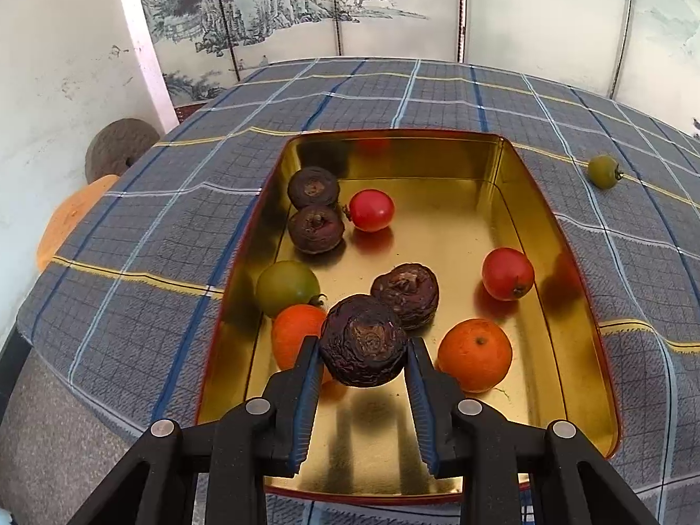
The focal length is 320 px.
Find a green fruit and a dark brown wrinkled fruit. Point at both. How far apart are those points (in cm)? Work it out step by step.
Green fruit: pixel (286, 284), depth ≈ 16.7 cm
Dark brown wrinkled fruit: pixel (361, 336), depth ≈ 11.1 cm
Gap in the image plane ≈ 4.2 cm
Depth gap = 16.7 - 11.1 = 5.6 cm
Straight-line distance = sqrt(gap in the image plane^2 + depth gap^2) = sqrt(4.2^2 + 5.6^2) = 7.0 cm
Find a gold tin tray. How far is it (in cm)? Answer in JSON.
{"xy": [466, 197], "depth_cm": 25.1}
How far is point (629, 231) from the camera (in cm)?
22.0
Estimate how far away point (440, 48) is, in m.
0.805
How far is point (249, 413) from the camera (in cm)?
7.0
